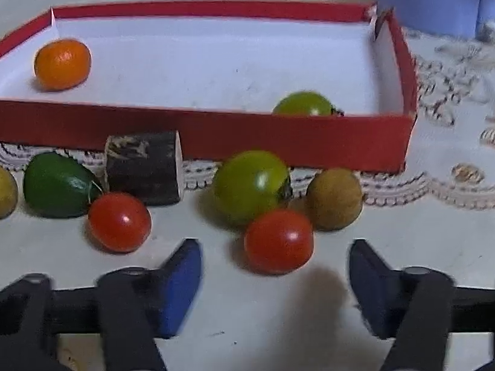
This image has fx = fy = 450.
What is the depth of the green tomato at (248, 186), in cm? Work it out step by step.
Actual span ~ 3.4 cm
Endpoints: (216, 203), (286, 166)
Span in pixels = sqrt((286 - 216)**2 + (203 - 166)**2) = 79 px
Depth = focal length * actual span / span in pixels = 450 * 3.4 / 79 = 19.4 cm
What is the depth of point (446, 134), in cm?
26.5
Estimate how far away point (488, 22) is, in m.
0.408
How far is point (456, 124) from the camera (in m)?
0.276
